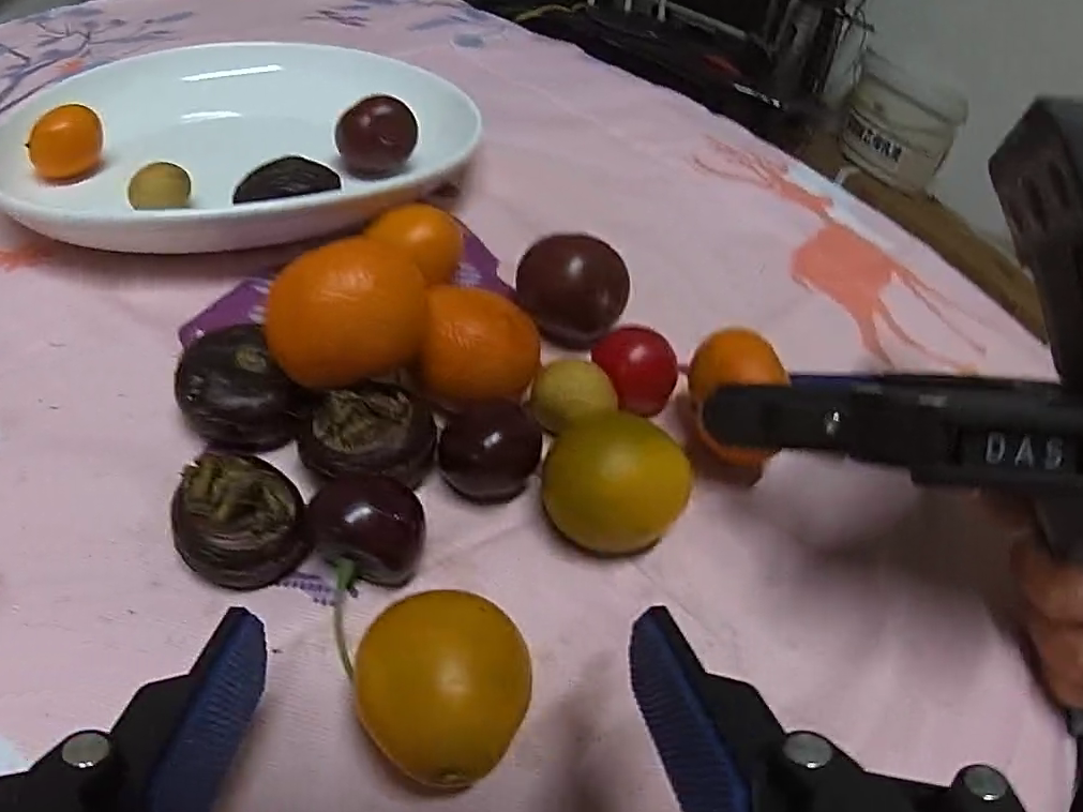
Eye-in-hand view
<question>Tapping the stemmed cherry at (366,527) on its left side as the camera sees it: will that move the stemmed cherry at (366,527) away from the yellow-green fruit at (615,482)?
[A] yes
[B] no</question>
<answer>B</answer>
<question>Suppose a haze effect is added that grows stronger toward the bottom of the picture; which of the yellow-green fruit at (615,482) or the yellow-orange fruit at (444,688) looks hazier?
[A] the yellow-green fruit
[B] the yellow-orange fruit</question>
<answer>B</answer>
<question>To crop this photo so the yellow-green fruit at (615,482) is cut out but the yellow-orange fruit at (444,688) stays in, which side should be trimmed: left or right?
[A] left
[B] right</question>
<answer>B</answer>
